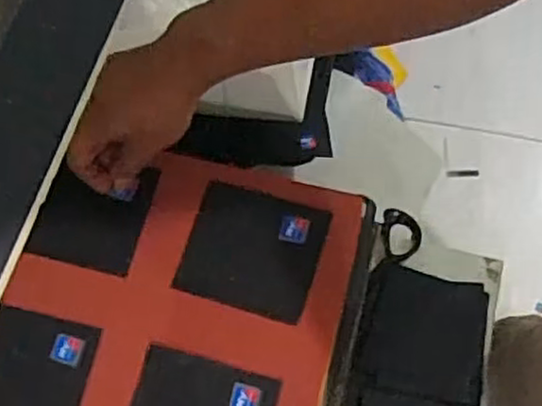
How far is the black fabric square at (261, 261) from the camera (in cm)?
54.1
